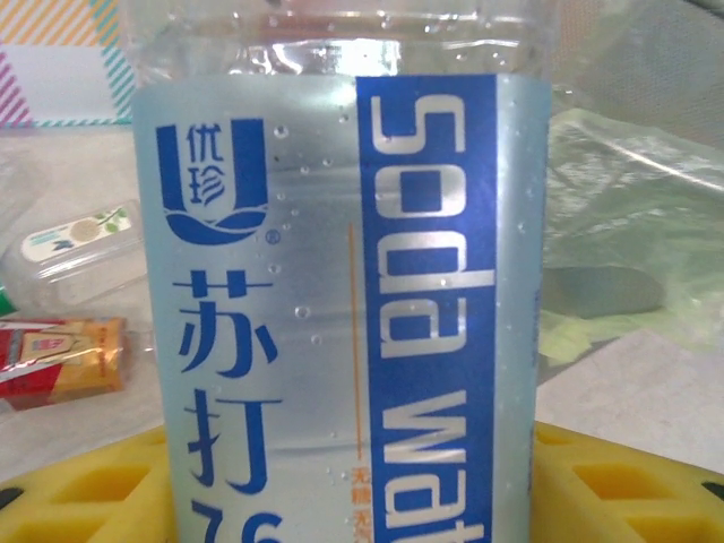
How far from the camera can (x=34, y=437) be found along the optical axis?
0.313 m

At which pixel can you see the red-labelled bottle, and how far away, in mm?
(62, 356), 294 mm

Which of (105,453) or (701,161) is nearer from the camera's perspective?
(105,453)

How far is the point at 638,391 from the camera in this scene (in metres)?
0.446

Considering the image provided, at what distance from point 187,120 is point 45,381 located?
321 mm

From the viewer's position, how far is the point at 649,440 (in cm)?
41.5

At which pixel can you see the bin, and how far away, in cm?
(634, 194), 16.7 cm

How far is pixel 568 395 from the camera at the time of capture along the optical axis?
0.427 m

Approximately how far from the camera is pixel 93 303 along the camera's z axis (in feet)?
1.242

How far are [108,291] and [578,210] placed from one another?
37.5 cm

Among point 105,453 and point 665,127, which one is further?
point 665,127

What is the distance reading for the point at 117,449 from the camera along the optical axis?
2.90 inches

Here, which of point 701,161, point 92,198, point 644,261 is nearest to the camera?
point 701,161

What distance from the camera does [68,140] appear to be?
1.595 feet

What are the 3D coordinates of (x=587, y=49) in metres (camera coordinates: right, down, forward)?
(0.185, -0.179, 0.351)

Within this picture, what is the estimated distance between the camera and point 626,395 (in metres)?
0.440

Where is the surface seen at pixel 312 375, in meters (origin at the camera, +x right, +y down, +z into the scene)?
(-0.005, 0.011, 0.050)

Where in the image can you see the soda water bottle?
(338, 306)

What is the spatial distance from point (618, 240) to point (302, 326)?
0.579 feet

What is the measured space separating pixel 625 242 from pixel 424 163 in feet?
0.557
